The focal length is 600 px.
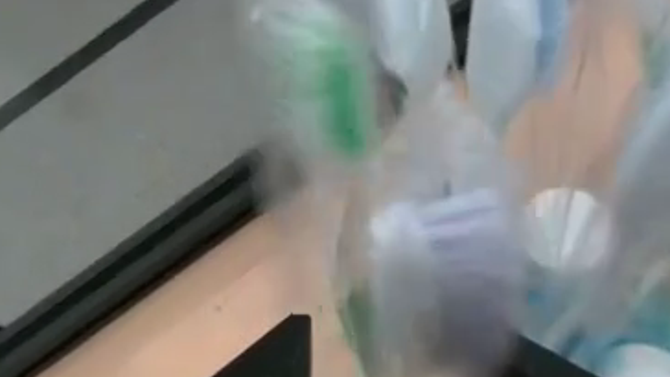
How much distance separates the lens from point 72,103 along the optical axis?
143.6 cm

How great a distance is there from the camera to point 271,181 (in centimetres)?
26.6

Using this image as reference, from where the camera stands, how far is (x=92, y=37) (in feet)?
5.076

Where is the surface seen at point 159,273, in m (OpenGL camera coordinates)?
(-0.078, -0.038, -0.260)

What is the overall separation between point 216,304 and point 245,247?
0.028m

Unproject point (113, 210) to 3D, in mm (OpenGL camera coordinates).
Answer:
(-471, -48, -1257)

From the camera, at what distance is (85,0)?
160.9 centimetres

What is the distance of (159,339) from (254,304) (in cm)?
4.6

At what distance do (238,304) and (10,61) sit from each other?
5.339 feet

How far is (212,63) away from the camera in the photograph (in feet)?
4.418

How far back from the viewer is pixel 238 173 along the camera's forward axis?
25.7 centimetres

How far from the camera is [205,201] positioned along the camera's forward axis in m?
0.255

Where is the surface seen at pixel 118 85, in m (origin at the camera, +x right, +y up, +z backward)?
(-0.508, 0.240, -1.409)

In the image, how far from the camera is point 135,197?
125.7 centimetres

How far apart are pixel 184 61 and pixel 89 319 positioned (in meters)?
1.193

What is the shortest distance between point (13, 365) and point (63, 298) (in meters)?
0.038

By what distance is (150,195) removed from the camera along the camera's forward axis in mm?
1246
